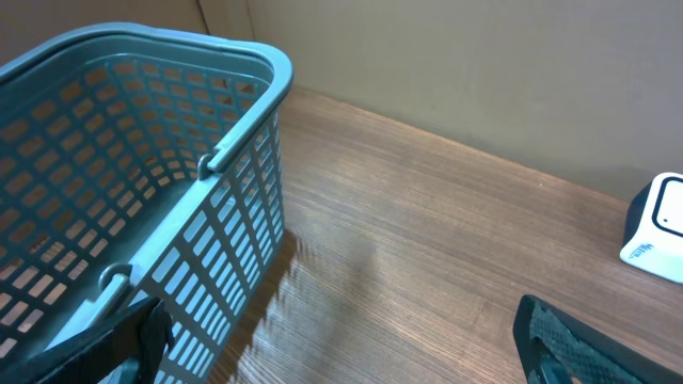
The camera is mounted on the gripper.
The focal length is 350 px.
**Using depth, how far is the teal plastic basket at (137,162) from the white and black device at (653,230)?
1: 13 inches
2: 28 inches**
2

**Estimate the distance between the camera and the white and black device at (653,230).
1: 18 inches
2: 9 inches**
1

